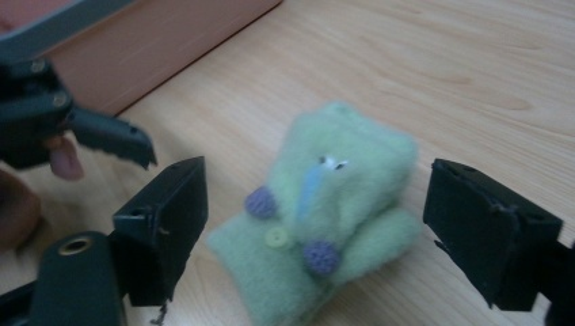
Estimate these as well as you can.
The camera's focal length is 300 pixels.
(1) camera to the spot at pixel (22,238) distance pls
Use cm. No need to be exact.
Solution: 19 centimeters
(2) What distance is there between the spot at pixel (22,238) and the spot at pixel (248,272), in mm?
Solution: 162 millimeters
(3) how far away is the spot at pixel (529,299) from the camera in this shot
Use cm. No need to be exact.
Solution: 7 centimeters
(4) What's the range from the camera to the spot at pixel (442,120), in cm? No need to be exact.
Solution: 21 centimeters
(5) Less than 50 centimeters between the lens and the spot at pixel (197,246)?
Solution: Yes
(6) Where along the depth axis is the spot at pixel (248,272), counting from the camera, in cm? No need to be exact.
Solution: 14 centimeters
